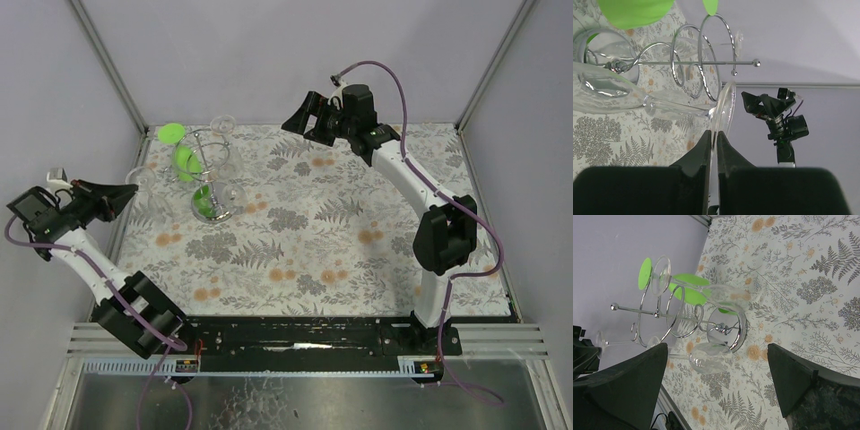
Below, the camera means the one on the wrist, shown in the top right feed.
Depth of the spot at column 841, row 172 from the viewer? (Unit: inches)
Roughly 36.7in from the viewpoint.
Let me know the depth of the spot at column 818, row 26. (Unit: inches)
25.0in or so.
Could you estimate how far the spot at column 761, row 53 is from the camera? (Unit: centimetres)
Close to 85.7cm.
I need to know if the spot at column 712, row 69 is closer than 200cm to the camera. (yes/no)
yes
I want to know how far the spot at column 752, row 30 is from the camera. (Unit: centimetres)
Estimated at 71.5cm.
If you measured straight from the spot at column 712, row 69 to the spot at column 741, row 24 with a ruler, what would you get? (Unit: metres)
My estimate is 0.360m.
